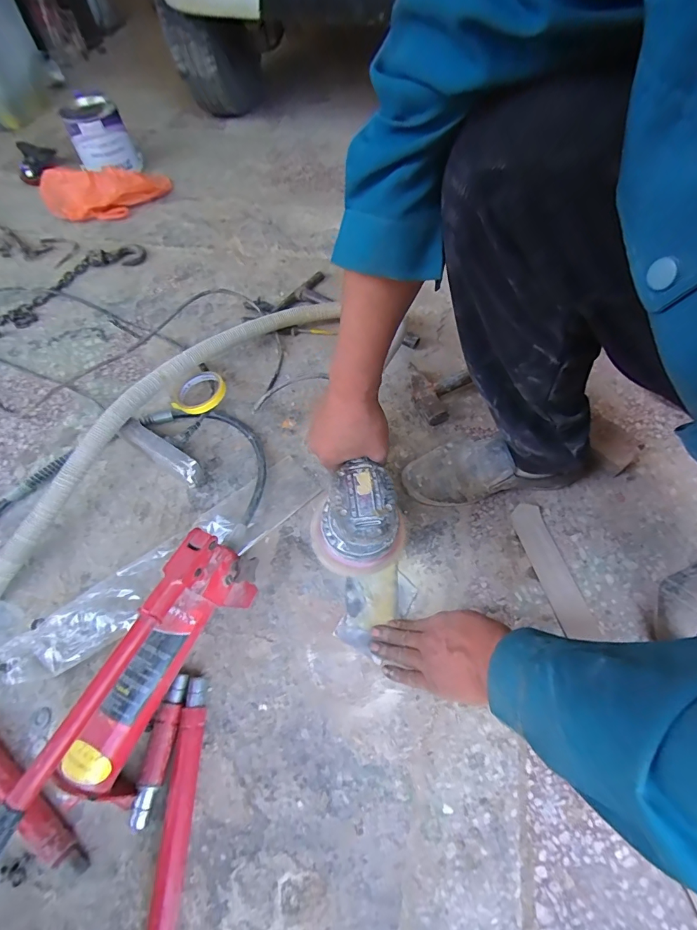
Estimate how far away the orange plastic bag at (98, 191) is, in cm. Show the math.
Endpoints: (38, 189), (171, 191)
Real size: about 35.9 cm
Apparent size = sqrt((171 - 38)^2 + (191 - 189)^2) = 133 px
Focal length: about 400 px
Depth = focal length * real size / apparent size = 400 * 35.9 / 133 = 108.0 cm
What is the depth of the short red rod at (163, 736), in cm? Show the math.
Endpoints: (180, 674), (135, 831)
Real size: about 19.8 cm
Apparent size = sqrt((180 - 135)^2 + (831 - 674)^2) = 163 px
Depth = focal length * real size / apparent size = 400 * 19.8 / 163 = 48.6 cm
